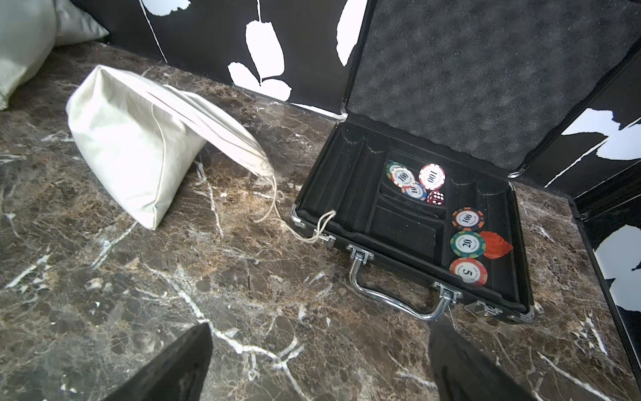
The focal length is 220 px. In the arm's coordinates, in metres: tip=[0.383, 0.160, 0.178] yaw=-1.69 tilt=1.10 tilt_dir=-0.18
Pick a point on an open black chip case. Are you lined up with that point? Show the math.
Open black chip case: pixel (485, 76)
Going straight down, the gripper lands at: (300, 362)
Offset right in the image: about 0.225 m
Offset up in the image: about 0.293 m
Image right, in the arm's axes = (cos(yaw), sin(yaw)) = (cos(-1.69), sin(-1.69)) = (-0.119, -0.993)
Image up, in the arm's axes = (-sin(yaw), cos(yaw)) = (0.993, -0.119)
Move = offset right * image right + offset up * image up = 0.225 * (-0.119, -0.993) + 0.293 * (0.993, -0.119) = (0.264, -0.258) m
Goal = tip + move = (0.383, 0.160) + (0.264, -0.258) = (0.647, -0.098) m
Length of the move = sqrt(0.264^2 + (-0.258)^2) = 0.369 m
Lined up (within 0.02 m)? 0.369 >= 0.02, so no
